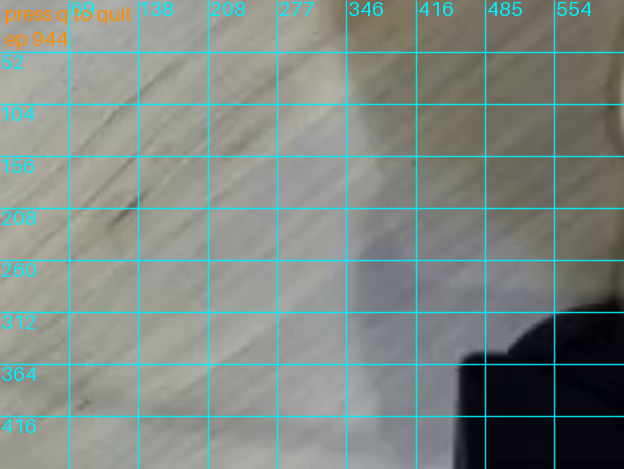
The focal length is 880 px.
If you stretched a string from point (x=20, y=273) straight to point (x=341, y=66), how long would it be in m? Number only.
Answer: 0.084
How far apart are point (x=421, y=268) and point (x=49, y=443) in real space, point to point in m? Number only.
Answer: 0.100
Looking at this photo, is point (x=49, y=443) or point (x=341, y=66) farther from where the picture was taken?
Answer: point (x=49, y=443)
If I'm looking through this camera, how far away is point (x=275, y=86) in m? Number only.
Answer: 0.184
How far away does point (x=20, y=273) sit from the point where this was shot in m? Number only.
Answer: 0.204
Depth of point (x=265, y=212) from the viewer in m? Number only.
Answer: 0.195
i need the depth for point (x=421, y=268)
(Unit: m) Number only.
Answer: 0.198
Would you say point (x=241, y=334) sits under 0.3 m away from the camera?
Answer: yes
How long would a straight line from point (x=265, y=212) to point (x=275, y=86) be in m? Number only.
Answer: 0.028
